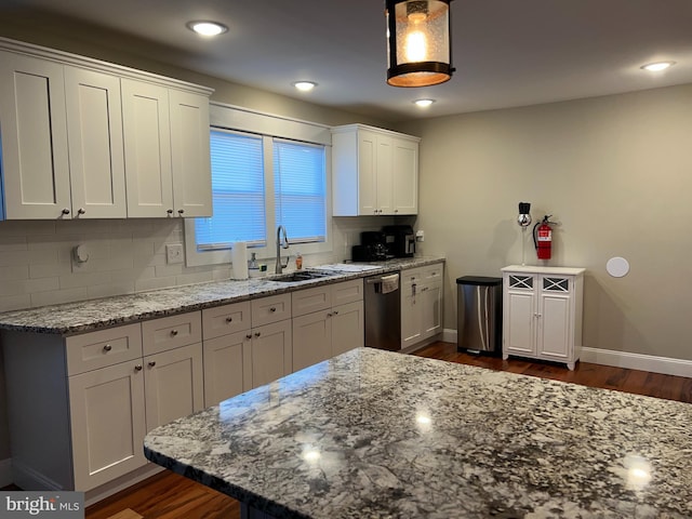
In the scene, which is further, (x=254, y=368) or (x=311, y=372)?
(x=254, y=368)

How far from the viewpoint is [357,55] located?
3217 mm

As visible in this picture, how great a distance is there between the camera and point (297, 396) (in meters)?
1.43

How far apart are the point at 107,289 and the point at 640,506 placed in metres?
2.97

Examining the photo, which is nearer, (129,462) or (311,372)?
(311,372)

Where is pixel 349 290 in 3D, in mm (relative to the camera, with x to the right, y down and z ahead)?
(31, 252, 4113)

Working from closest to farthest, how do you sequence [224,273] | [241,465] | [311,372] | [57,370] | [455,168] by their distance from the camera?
1. [241,465]
2. [311,372]
3. [57,370]
4. [224,273]
5. [455,168]

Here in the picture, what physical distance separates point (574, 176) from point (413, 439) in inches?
169

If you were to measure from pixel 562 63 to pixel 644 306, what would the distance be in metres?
2.35

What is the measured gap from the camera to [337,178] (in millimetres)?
4867

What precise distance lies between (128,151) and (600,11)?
264 cm

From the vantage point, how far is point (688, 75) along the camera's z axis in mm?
3879

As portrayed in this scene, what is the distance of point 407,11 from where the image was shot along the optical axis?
1.18 meters

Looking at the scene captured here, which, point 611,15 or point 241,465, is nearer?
point 241,465

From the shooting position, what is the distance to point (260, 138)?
409 centimetres

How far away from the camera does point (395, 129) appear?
572 centimetres

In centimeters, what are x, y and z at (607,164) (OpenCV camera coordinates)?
(238, -86, 457)

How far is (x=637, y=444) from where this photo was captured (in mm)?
1104

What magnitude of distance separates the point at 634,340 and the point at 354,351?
146 inches

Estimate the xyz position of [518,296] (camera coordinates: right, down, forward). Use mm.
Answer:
(1624, 351, 4730)

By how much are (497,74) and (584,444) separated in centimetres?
323

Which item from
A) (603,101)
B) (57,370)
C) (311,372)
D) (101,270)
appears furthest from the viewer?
(603,101)

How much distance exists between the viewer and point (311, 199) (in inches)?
185
